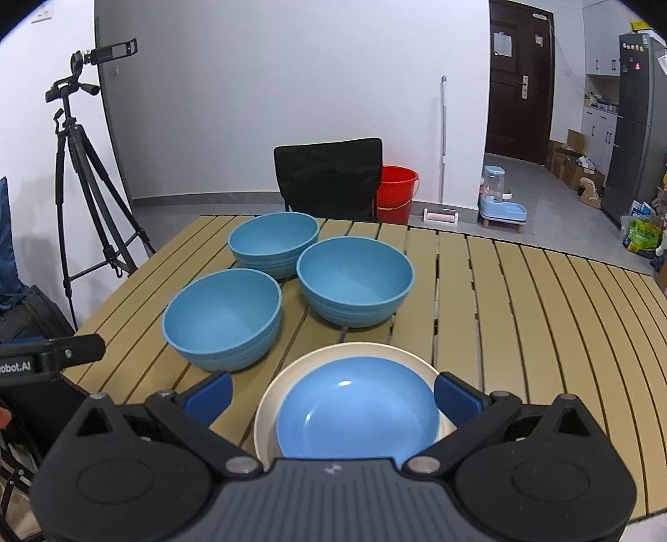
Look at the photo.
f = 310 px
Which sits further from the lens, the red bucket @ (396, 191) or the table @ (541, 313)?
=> The red bucket.
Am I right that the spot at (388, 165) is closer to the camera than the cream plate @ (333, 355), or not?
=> No.
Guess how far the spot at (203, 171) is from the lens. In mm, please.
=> About 2016 mm.
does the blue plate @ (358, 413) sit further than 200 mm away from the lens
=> Yes.
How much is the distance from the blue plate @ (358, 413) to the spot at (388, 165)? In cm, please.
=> About 162.3 cm.
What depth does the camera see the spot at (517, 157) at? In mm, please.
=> About 3068 mm.
